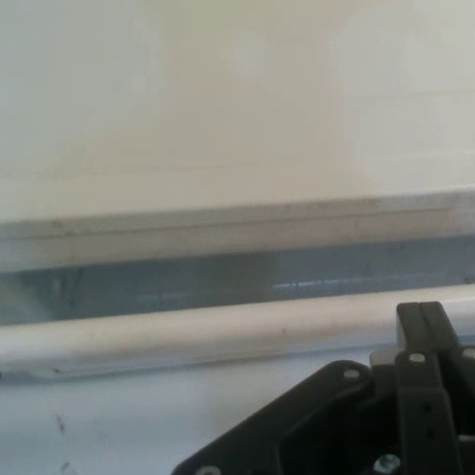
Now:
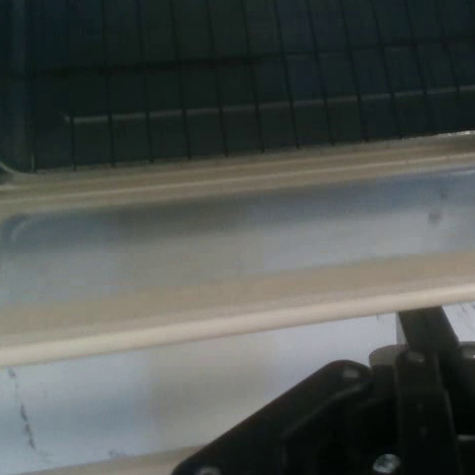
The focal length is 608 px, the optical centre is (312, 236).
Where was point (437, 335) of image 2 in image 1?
on the gripper
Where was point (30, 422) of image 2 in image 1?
out of view
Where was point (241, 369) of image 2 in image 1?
out of view
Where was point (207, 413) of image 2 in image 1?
out of view
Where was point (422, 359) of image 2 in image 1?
on the gripper
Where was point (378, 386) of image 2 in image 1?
on the gripper
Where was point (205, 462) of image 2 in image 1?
on the gripper
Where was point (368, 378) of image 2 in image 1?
on the gripper
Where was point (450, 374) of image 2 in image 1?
on the gripper
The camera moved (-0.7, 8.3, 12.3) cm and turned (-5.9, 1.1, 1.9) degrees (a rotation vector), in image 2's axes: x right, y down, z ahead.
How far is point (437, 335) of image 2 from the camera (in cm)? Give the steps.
In image 1: it moves with the camera, so can't triangulate
Depth ≈ 15.3 cm
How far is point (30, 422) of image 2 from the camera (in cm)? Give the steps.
In image 1: out of view, so can't triangulate
Depth ≈ 36.3 cm
